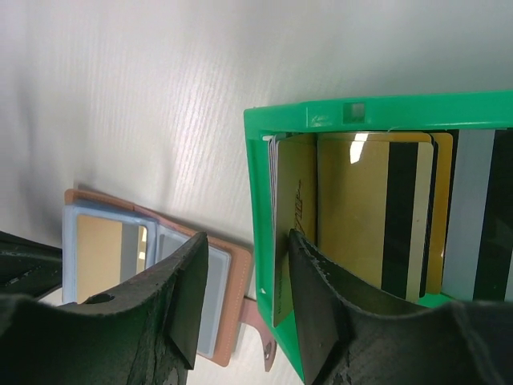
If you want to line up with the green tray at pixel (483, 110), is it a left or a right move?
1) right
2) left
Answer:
1) right
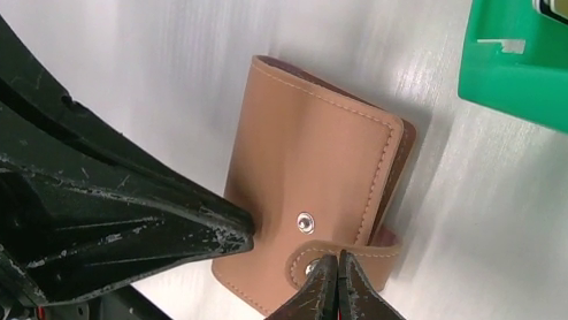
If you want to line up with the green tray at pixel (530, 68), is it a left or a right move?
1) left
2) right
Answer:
2) right
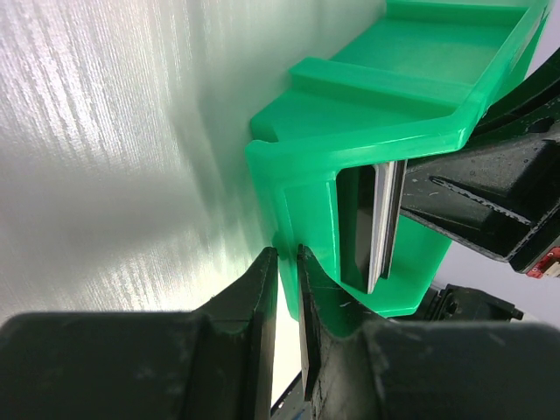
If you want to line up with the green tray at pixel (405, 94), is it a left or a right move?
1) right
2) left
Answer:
1) right
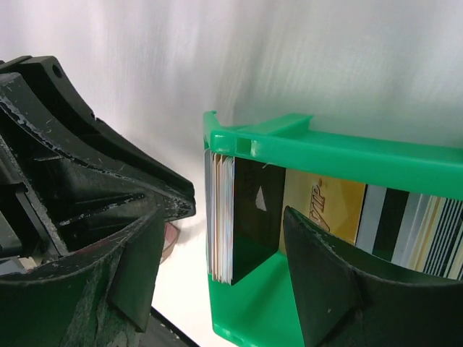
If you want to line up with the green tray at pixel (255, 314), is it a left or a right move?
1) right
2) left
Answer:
1) right
